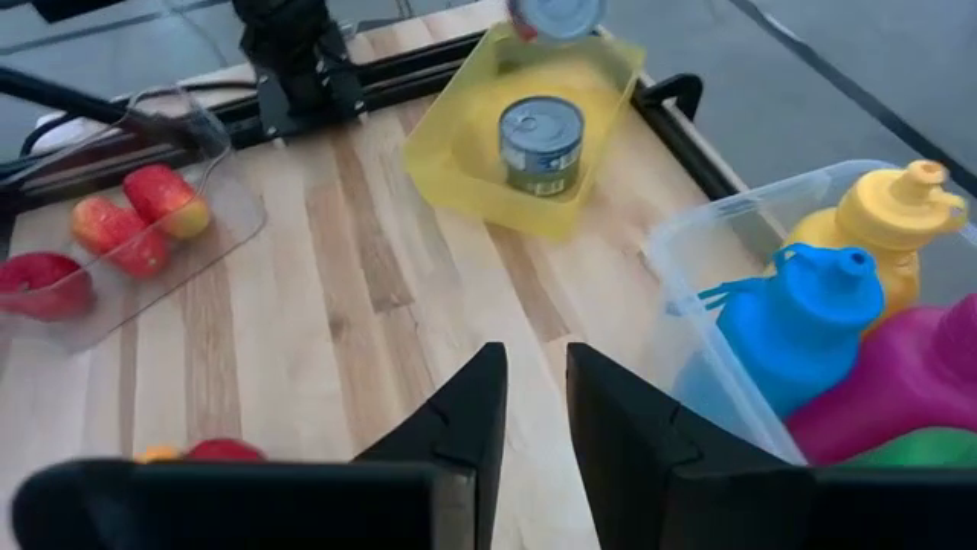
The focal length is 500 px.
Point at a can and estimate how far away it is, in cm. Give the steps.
Pixel: (541, 122)
Opposite edges: (499, 145), (580, 145)
Span in pixels = 580 − 499 = 81 px
Real span ≈ 8.1 cm
Distance from the camera = focal length × real span ÷ span in pixels = 500 × 8.1 ÷ 81 = 50.0 cm
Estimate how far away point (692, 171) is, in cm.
53.4
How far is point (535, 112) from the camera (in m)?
0.51
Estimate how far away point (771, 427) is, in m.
0.25
